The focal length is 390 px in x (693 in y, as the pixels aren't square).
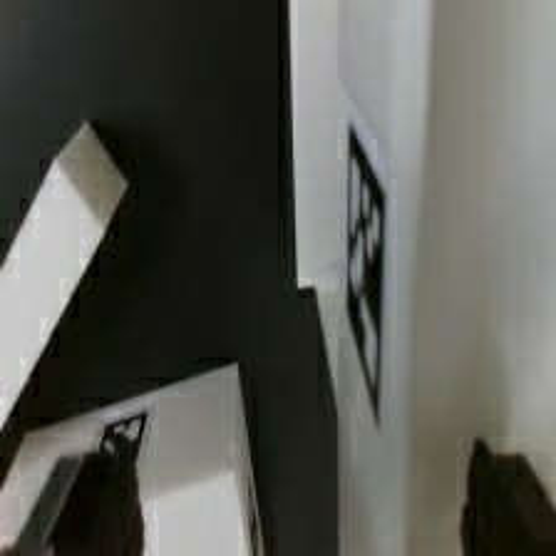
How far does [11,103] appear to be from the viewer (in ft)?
0.50

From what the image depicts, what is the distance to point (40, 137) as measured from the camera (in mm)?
158

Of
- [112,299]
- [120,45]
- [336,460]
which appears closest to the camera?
[120,45]

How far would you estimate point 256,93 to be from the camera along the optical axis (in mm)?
160

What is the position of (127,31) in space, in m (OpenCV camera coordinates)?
(-0.059, -0.052, 0.151)

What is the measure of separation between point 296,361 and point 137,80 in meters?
0.10

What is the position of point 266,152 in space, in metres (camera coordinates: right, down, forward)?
(-0.006, -0.029, 0.166)

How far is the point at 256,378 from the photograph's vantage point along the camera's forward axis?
19.3cm

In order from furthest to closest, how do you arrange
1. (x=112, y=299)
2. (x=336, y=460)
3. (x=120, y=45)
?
(x=336, y=460) → (x=112, y=299) → (x=120, y=45)

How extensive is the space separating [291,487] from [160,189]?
0.11m

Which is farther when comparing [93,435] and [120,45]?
[93,435]

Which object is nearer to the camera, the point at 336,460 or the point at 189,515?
the point at 189,515

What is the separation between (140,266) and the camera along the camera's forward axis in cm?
17.4

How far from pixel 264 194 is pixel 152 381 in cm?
7.5

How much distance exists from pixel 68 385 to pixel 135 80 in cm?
8.9

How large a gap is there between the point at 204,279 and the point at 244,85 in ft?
0.17

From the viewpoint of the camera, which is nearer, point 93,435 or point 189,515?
point 189,515

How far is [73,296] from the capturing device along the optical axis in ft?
0.57

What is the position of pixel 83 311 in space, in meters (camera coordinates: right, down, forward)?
(-0.089, 0.010, 0.177)

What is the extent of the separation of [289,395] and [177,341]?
0.06 meters

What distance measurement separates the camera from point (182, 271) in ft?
0.58

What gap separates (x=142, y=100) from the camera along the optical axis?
0.16 meters

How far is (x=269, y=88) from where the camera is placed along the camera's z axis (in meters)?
0.16
